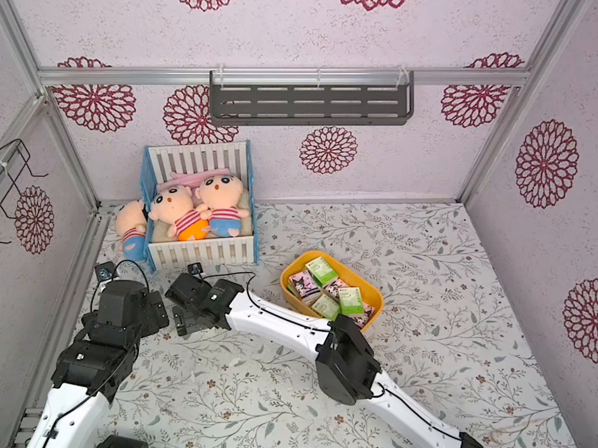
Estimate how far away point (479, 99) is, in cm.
103.4
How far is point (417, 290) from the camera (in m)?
1.04
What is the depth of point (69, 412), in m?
0.47
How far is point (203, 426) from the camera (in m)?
0.82
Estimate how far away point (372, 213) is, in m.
1.22
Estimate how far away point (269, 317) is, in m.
0.65
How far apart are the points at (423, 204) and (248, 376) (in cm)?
77.2
